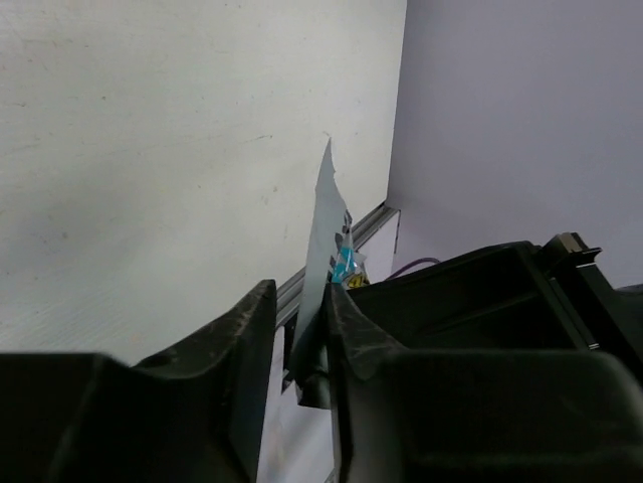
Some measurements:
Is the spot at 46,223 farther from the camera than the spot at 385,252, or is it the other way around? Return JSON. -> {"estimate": "spot at 385,252"}
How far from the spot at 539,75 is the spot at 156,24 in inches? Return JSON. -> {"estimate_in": 21.1}
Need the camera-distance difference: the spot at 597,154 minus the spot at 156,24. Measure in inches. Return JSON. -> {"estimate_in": 13.4}
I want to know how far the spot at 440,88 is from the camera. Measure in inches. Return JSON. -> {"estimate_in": 24.0}
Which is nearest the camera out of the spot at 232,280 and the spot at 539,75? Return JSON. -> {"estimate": "spot at 232,280"}
